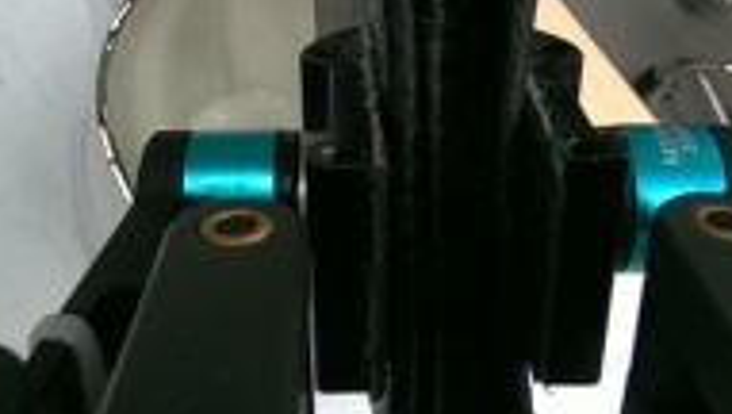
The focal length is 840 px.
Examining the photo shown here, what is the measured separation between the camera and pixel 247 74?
31.0cm

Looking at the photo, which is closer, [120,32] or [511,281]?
[511,281]

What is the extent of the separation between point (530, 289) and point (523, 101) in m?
0.021

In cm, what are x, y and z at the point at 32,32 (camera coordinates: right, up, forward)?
(-13.1, 6.9, 32.3)

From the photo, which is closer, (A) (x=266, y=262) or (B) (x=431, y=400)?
(A) (x=266, y=262)

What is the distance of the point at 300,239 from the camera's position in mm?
75

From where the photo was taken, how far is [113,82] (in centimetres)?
25.3

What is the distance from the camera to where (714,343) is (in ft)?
0.217

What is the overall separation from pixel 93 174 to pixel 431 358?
22.8cm

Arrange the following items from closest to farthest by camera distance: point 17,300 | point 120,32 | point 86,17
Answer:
point 120,32 → point 17,300 → point 86,17

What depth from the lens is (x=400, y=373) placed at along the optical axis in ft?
0.319

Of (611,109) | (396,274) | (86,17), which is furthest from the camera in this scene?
(611,109)

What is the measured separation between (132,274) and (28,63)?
0.872ft

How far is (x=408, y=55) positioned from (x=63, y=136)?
25.5 centimetres

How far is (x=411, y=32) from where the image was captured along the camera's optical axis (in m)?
0.085

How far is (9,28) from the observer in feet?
1.048

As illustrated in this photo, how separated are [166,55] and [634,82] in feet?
4.091

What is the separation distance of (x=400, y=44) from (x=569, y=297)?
1.27 inches

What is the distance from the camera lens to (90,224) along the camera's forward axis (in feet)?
0.969

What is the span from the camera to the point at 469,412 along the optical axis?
0.334 feet

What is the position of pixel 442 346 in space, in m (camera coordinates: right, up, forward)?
(0.009, -0.016, 0.097)

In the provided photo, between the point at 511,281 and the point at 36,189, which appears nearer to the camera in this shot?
the point at 511,281

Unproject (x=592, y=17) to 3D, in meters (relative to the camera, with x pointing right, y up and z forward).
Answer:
(0.393, 0.331, 1.427)
